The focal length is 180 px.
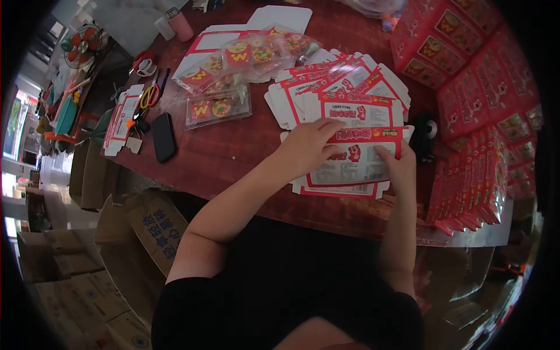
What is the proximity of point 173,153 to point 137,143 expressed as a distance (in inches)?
7.42

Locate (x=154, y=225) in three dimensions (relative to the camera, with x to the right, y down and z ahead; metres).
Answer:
(-0.447, 0.203, 0.532)

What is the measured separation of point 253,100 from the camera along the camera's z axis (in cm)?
47.0

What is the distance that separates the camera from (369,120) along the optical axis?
0.400m

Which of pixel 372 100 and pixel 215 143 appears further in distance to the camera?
pixel 215 143

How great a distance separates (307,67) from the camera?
1.428ft

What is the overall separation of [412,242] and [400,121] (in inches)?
12.37

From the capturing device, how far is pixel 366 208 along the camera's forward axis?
41.6 centimetres

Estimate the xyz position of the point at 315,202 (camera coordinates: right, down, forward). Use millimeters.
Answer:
(100, 79, 435)

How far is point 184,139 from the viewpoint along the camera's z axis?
1.623 feet

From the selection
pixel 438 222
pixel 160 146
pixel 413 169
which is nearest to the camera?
pixel 413 169

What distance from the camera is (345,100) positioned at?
1.329ft

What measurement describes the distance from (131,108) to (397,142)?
88.8 centimetres

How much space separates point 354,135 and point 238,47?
1.426 feet

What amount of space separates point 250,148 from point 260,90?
0.567ft

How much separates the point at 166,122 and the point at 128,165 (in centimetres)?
23.5

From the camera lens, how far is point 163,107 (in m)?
0.517

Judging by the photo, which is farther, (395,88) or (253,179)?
(395,88)

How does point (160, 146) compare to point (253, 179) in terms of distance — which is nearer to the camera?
point (253, 179)

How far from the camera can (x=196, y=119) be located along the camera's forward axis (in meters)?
0.475

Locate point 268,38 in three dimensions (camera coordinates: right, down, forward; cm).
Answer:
(-2.2, -40.8, 44.3)

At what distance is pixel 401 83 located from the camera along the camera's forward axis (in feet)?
1.257

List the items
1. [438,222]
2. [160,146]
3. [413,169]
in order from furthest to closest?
[160,146], [438,222], [413,169]
